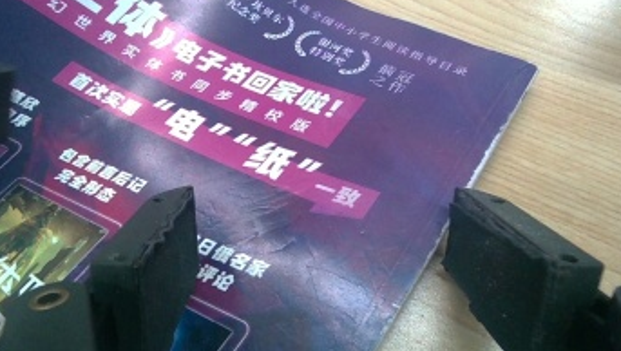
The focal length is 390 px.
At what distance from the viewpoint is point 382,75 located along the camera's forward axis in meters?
0.14

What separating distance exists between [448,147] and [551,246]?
0.06 metres

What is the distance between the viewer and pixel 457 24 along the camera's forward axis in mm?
160

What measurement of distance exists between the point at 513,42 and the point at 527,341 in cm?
12.1

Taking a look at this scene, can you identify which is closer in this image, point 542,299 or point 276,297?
point 542,299

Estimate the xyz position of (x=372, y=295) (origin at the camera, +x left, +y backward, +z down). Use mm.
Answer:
(-15, -95, 29)

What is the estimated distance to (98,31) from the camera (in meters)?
0.15

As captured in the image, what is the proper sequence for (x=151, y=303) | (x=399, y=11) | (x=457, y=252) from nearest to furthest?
(x=151, y=303)
(x=457, y=252)
(x=399, y=11)

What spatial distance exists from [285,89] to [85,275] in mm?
83

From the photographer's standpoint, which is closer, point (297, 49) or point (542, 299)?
point (542, 299)

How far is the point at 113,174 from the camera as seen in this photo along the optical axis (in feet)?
0.39

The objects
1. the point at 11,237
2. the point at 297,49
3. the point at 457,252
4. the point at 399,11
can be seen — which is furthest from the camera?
the point at 399,11

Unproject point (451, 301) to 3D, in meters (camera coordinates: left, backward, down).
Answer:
(-0.036, -0.101, 0.032)

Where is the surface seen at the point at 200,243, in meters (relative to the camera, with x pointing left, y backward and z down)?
(0.030, -0.105, 0.018)

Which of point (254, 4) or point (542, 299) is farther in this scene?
point (254, 4)

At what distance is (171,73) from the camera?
0.14m

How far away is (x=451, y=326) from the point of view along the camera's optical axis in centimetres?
9.7

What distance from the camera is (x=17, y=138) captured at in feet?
0.42

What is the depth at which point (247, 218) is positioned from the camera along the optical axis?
0.354ft

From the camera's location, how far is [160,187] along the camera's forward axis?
115mm

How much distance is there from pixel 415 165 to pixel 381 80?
0.04 meters

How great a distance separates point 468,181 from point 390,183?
21 millimetres
